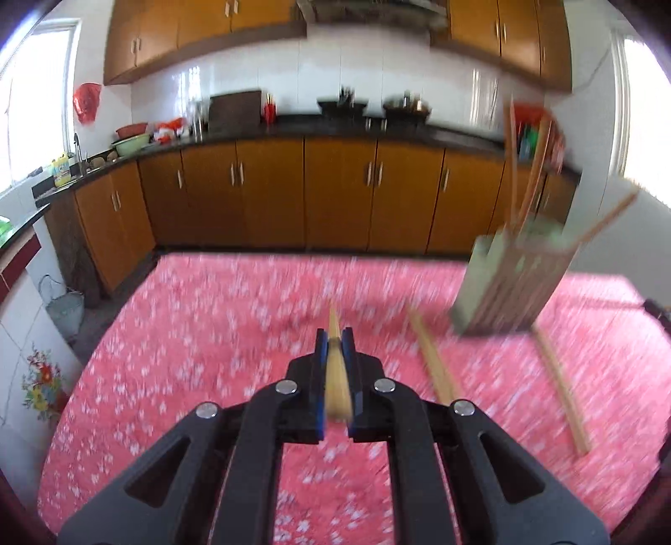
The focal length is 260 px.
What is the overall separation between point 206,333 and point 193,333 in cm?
1.7

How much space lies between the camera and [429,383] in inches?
9.07

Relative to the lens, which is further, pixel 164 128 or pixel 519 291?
pixel 164 128

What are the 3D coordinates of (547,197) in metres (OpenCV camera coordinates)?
(1.436, -0.512, 1.237)

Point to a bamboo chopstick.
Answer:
(336, 377)

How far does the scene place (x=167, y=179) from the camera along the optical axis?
129.5 centimetres

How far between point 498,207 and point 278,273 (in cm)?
153.4

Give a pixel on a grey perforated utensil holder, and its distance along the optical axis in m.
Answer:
(508, 289), 0.234 m

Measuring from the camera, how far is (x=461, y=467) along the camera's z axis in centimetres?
4.9

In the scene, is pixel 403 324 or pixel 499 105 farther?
pixel 499 105

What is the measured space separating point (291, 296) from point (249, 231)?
4.261ft

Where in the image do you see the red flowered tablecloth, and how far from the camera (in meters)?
(189, 336), 0.263 meters

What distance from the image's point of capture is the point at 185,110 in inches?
59.07

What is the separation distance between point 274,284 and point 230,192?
4.039ft

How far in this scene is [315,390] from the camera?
0.256 feet

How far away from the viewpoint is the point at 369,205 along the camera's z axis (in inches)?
55.03

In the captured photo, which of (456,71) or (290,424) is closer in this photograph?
(290,424)

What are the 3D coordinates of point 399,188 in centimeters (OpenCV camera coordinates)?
(35.5, -47.0, 133.2)

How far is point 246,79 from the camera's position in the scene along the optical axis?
1.41 meters

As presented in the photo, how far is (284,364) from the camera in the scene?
246 mm
